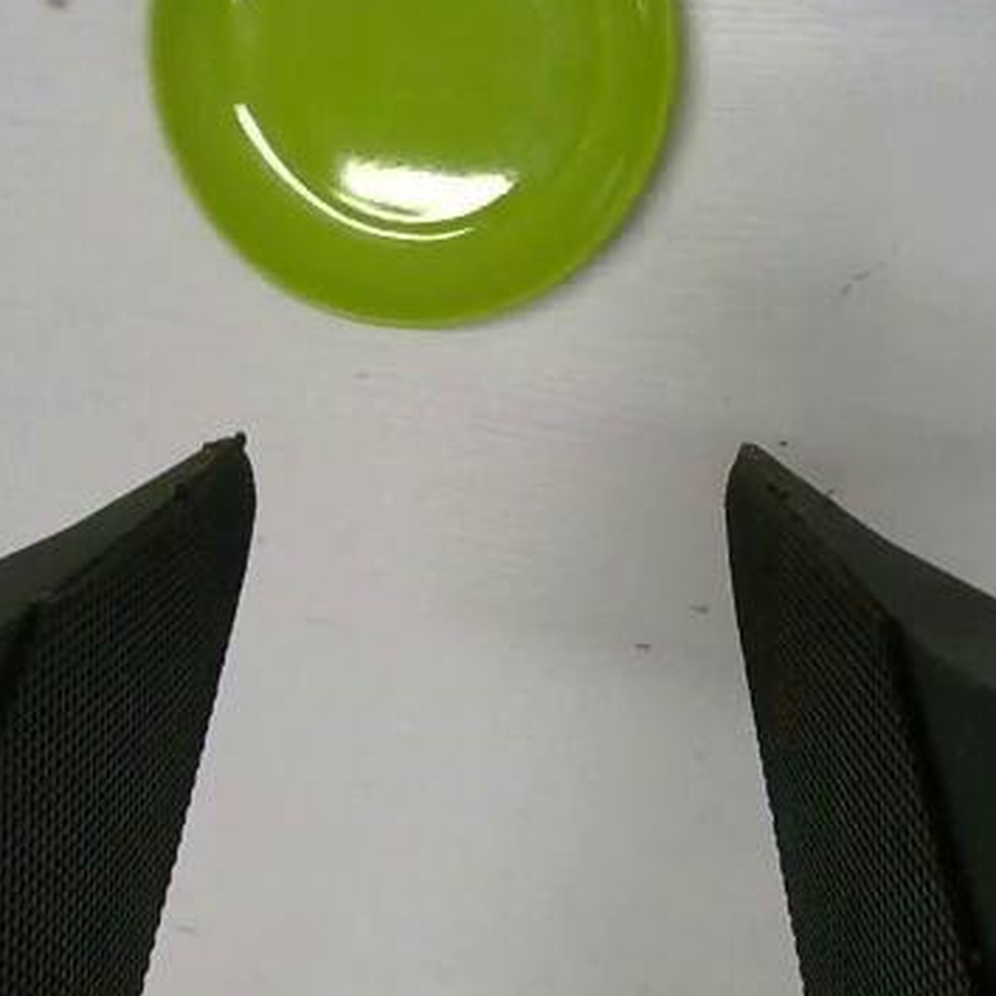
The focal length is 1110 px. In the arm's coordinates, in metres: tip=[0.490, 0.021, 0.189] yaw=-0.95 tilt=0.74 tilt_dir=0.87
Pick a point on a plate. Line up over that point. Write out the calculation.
Plate: pixel (415, 4)
Spot straight below the gripper: (642, 303)
Offset right in the picture ≈ -0.065 m
Offset up in the picture ≈ 0.083 m
Picture right, in the arm's axes = (cos(yaw), sin(yaw)) = (cos(-0.95), sin(-0.95)) = (0.582, -0.813)
Picture up, in the arm's axes = (-sin(yaw), cos(yaw)) = (0.813, 0.582)
Move = offset right × picture right + offset up × picture up = -0.065 × (0.582, -0.813) + 0.083 × (0.813, 0.582) = (0.030, 0.101) m
Goal = tip + move = (0.490, 0.021) + (0.030, 0.101) = (0.520, 0.122) m
Distance to move = √(0.030² + 0.101²) = 0.105 m
Lined up already (within 0.02 m)? 0.105 ≥ 0.02, so no
